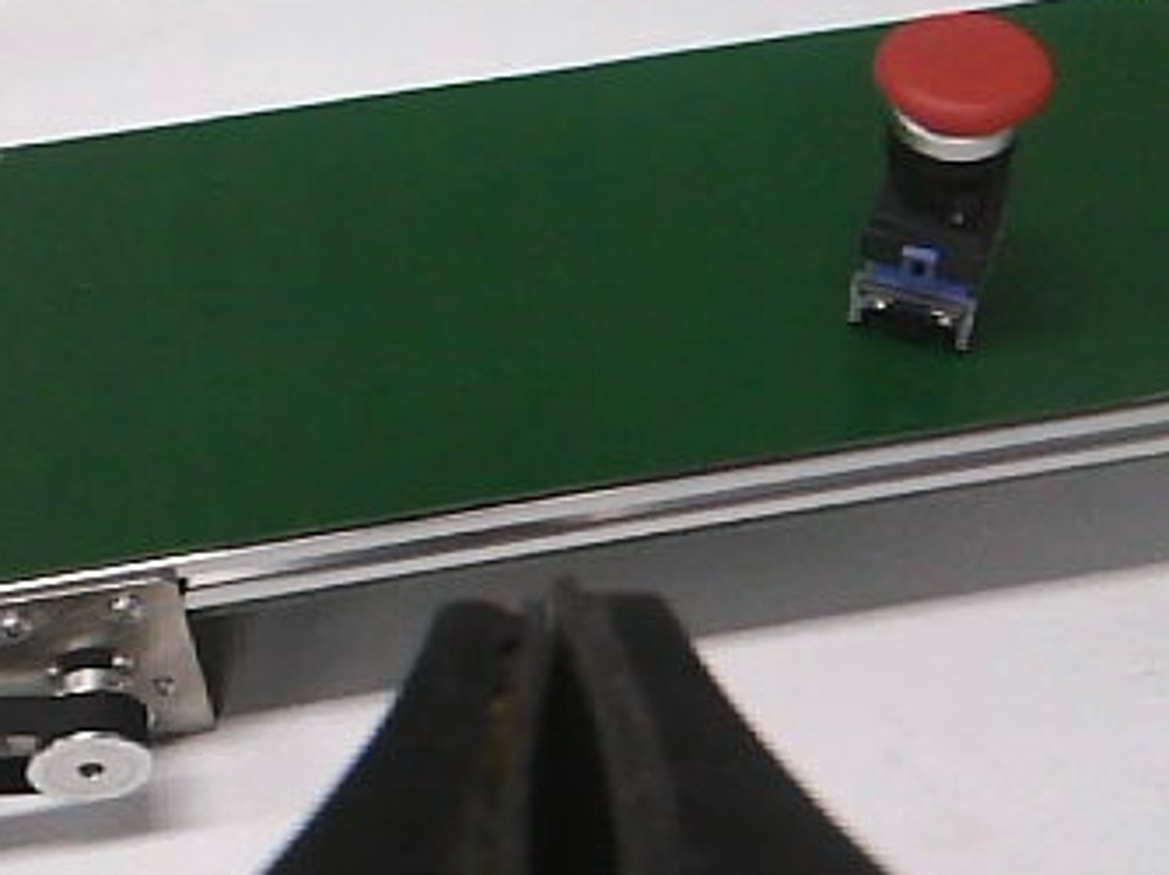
- the red button located at (971, 78) to the green conveyor belt located at (372, 309) dist: 157 millimetres
- depth at the green conveyor belt located at (372, 309): 433 millimetres
- the red button located at (971, 78)_width: 37 millimetres
